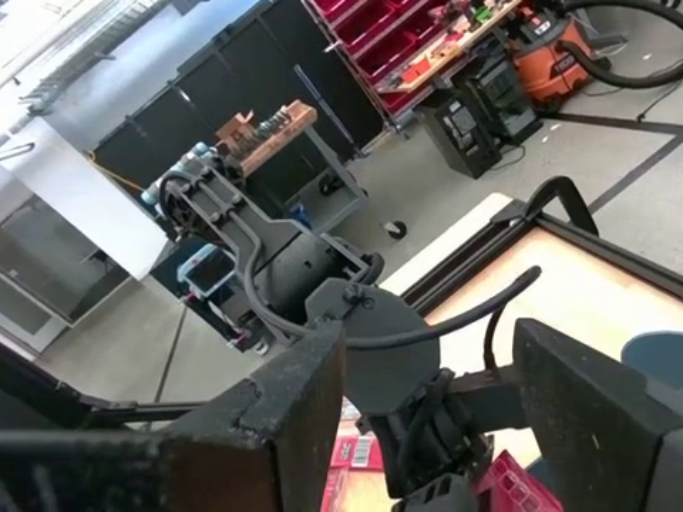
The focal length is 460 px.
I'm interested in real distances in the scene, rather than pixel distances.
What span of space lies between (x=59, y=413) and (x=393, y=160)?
12.509ft

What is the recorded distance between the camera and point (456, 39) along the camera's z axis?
2969mm

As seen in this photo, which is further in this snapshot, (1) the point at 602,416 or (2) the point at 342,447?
(2) the point at 342,447

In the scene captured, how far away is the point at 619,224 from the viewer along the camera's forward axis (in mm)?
1761

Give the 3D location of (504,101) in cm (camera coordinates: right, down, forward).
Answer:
(102.7, -97.2, 281.7)

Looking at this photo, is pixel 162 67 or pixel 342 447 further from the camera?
pixel 162 67

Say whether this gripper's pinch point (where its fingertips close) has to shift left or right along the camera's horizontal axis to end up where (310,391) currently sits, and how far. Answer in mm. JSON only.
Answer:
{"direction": "left", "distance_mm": 25}

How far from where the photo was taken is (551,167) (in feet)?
7.883

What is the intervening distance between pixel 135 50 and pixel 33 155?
1438 millimetres

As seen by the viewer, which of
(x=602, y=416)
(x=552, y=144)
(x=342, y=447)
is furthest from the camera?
(x=552, y=144)

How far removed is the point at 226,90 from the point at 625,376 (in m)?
4.617

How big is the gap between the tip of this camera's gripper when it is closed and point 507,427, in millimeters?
228

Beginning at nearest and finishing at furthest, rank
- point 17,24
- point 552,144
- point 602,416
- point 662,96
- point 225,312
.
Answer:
point 602,416 < point 662,96 < point 552,144 < point 225,312 < point 17,24

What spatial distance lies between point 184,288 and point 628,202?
237.2 centimetres

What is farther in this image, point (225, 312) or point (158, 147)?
point (158, 147)

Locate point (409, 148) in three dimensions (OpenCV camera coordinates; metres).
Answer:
(0.624, -0.980, 4.176)

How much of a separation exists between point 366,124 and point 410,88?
1.656m

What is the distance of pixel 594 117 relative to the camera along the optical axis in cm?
248.9

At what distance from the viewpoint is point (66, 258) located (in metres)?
5.048

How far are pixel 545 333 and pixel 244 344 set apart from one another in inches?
117.55

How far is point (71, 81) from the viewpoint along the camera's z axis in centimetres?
437.3

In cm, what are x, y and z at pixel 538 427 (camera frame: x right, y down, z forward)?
(4.0, 3.5, 8.9)

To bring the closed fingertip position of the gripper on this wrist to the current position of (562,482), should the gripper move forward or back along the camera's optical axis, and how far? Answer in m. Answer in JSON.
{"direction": "back", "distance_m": 0.028}

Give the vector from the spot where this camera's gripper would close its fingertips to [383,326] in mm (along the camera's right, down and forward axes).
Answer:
(2, 18, 137)

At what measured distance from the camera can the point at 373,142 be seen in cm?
467.6

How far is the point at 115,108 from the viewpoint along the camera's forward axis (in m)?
4.475

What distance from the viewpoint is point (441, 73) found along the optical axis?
295.2cm
